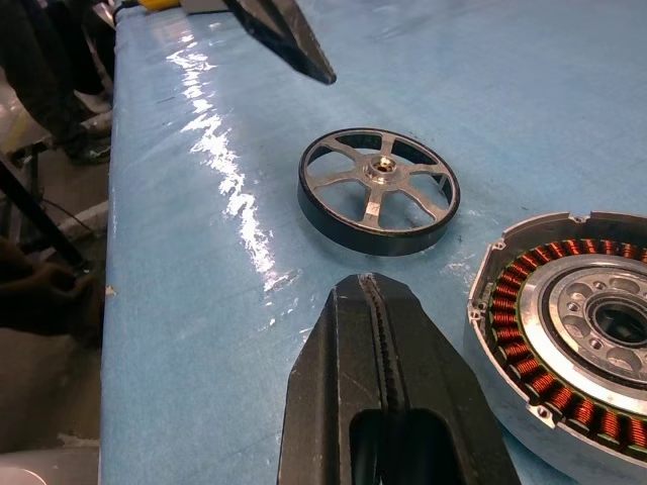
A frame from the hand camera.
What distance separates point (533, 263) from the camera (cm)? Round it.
15 centimetres
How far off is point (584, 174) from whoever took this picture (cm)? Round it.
22 centimetres
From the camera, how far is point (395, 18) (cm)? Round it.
46 centimetres
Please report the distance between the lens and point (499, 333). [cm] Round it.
13 centimetres
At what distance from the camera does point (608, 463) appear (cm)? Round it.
10 centimetres
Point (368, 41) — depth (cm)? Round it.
42 centimetres
